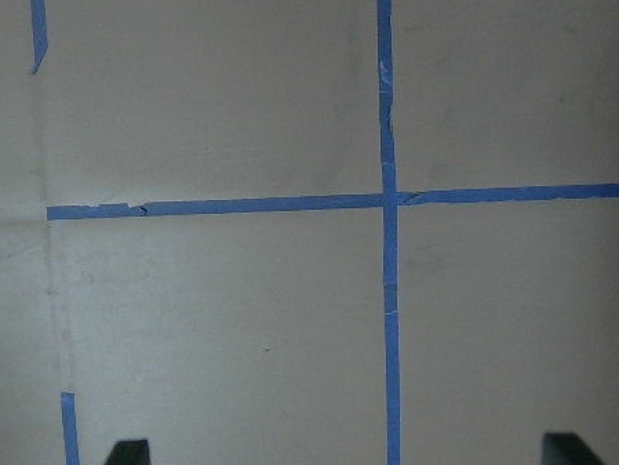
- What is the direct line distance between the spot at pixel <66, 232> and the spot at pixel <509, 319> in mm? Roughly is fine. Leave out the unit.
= 333
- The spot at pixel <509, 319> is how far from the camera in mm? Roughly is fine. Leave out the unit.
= 479
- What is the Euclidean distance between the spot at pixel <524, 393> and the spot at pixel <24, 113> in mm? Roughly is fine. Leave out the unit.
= 423
